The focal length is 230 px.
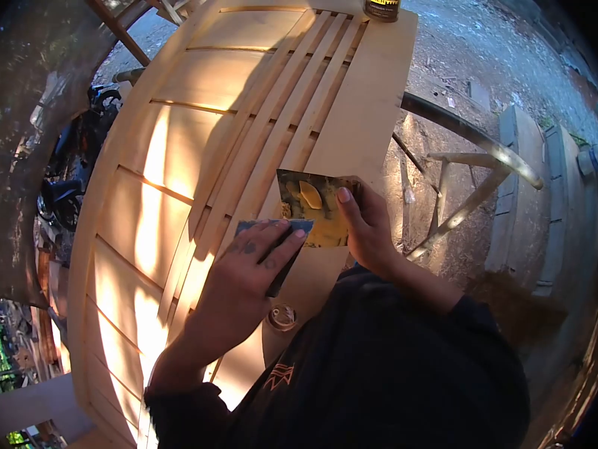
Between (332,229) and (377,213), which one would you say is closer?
(377,213)

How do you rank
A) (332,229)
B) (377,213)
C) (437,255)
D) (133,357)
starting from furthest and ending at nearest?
(437,255)
(133,357)
(332,229)
(377,213)

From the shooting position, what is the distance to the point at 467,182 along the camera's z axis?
1.277 metres

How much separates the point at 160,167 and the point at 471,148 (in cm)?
187.5

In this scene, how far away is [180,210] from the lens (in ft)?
1.487

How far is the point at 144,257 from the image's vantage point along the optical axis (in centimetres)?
45.6

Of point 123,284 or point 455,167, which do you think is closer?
point 123,284

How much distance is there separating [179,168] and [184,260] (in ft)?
0.681

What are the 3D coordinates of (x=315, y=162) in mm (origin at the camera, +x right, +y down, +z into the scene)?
(32, -115, 419)

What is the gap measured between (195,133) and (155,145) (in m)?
0.122

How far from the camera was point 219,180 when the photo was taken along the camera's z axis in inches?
17.45

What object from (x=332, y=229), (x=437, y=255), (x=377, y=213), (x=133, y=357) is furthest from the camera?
(x=437, y=255)

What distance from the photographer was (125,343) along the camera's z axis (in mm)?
443

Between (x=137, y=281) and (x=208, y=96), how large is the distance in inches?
19.52

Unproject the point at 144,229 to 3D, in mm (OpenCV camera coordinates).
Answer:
(-368, 8, 463)

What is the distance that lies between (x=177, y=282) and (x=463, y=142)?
1849 millimetres

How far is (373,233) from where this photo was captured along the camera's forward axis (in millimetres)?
238

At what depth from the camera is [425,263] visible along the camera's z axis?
1194 mm

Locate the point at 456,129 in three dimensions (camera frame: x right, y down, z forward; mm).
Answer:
(404, -243, 447)

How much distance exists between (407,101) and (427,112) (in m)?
0.055

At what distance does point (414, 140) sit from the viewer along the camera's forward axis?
1.311 meters

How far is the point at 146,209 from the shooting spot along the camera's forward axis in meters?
0.467
